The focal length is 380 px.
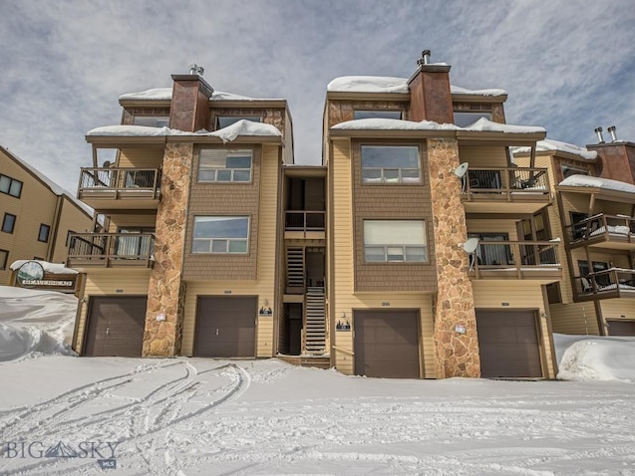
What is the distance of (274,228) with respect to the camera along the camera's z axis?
15916 millimetres

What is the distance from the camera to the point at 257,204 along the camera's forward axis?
15.7 meters

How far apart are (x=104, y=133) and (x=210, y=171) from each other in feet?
15.2

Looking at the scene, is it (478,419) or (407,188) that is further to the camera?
(407,188)

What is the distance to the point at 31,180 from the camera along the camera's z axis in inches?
1094

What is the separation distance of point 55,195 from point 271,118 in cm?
2219

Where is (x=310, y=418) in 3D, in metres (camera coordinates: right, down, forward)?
(-0.12, 3.05, 6.39)

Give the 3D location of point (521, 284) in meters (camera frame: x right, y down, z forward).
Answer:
(8.14, 1.85, 15.11)

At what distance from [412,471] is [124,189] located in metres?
15.1

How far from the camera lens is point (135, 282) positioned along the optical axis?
51.9 ft

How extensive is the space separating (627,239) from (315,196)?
16.3 metres

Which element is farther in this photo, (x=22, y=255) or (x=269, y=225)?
(x=22, y=255)

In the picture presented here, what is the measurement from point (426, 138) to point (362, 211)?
13.8 feet

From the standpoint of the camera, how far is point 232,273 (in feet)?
49.0

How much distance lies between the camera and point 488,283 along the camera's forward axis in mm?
15038

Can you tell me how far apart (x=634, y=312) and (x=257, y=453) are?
76.5 ft

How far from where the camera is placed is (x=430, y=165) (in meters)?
15.5

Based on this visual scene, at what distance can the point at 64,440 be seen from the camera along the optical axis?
4.98m

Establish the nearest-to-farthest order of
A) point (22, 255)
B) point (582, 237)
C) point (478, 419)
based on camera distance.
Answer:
point (478, 419) < point (582, 237) < point (22, 255)

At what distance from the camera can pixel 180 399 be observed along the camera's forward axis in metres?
7.66

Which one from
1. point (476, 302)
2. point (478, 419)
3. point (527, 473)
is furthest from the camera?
point (476, 302)

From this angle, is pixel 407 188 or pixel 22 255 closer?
pixel 407 188

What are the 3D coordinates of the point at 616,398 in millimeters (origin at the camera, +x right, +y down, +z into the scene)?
(6782, 3650, 8601)
